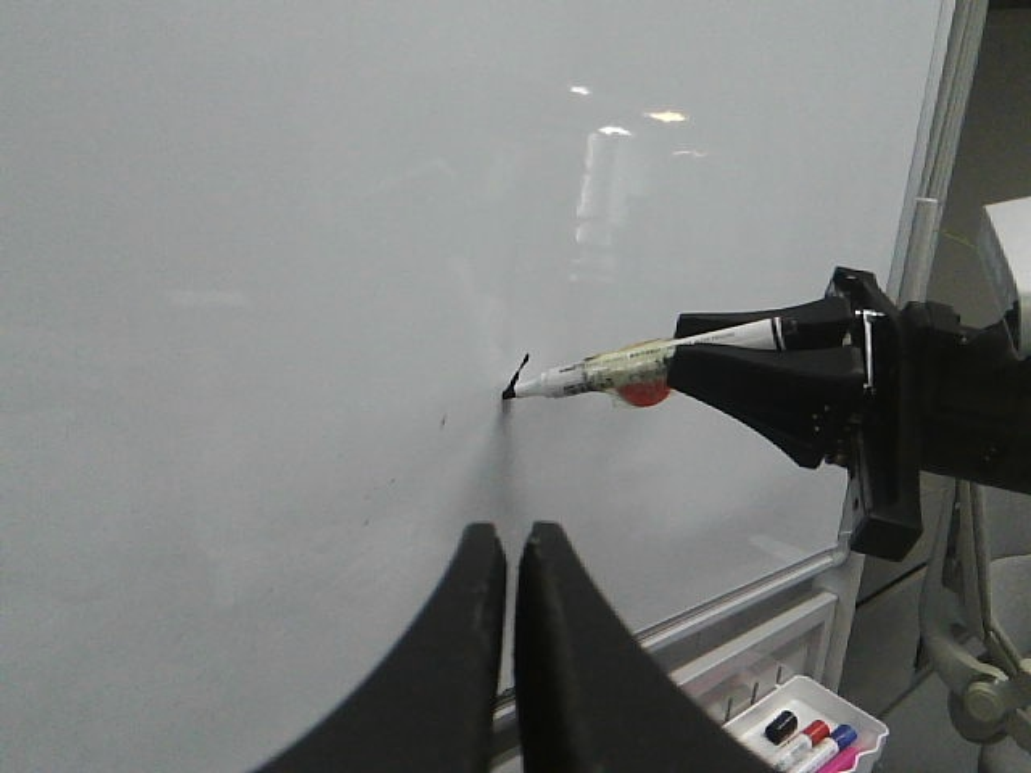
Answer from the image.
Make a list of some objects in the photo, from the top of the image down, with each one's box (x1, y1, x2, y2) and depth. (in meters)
white whiteboard: [0, 0, 942, 773]; 0.288 m
white plastic tray: [725, 676, 889, 773]; 0.721 m

